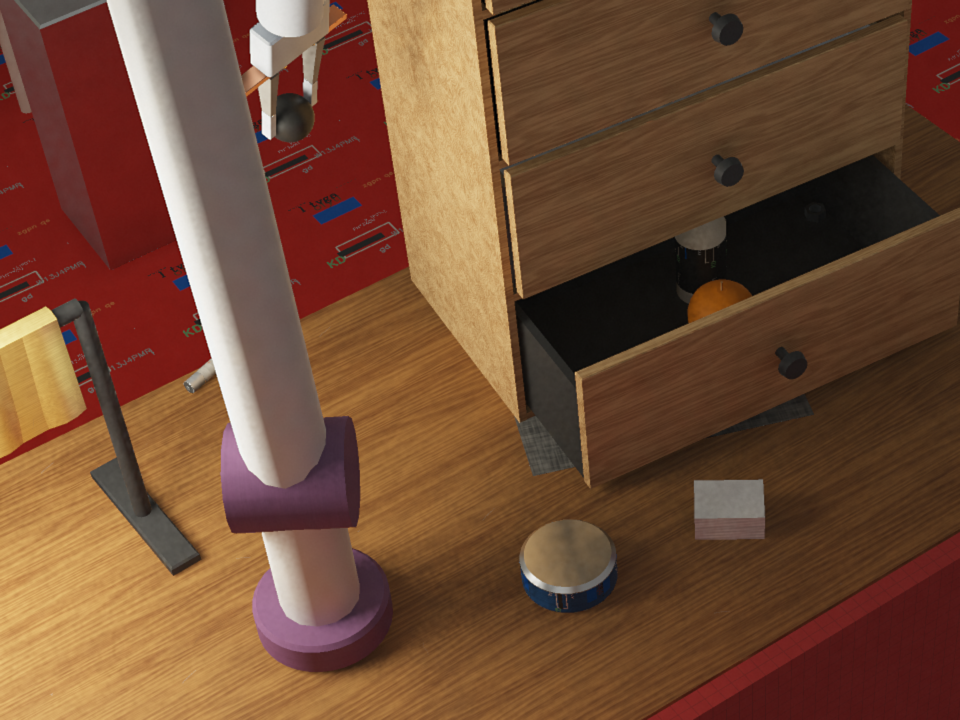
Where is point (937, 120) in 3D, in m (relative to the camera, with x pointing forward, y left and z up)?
(3.486, -0.787, 0.412)

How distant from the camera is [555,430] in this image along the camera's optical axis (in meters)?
1.897

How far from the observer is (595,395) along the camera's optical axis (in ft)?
5.852

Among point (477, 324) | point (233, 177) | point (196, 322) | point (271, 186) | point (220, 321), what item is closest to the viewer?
point (233, 177)

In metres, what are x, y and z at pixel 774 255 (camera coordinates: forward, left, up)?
(2.065, -0.300, 0.106)

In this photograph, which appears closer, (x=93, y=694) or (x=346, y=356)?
(x=93, y=694)

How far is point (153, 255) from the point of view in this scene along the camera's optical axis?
3.423m

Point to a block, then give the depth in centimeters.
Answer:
(729, 509), 180.3 centimeters

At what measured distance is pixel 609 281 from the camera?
206.0cm

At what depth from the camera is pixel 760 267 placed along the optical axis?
2.054m

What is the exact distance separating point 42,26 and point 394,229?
686 millimetres

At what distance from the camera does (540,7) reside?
5.365ft

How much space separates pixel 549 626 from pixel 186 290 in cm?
171.3

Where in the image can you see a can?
[568, 566]

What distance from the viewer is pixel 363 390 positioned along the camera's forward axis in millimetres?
1996

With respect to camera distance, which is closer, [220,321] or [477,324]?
[220,321]

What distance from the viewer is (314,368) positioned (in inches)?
79.72

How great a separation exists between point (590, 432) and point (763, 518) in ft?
0.560

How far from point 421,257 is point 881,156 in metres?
0.465
